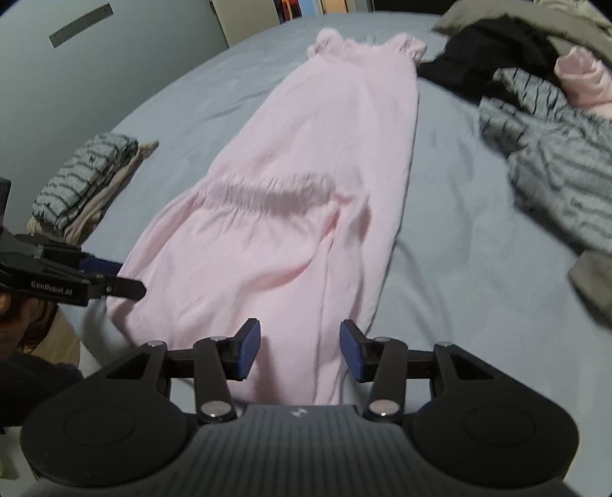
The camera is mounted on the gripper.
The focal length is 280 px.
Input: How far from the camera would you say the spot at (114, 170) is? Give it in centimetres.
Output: 41.3 cm
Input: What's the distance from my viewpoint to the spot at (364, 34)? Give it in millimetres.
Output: 703 mm
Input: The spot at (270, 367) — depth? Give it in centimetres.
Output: 16.9 cm
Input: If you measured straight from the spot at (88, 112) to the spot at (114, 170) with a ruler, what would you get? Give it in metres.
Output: 1.326 m
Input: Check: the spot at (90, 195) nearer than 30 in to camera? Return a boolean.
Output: true
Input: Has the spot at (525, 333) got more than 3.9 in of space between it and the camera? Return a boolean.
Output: true
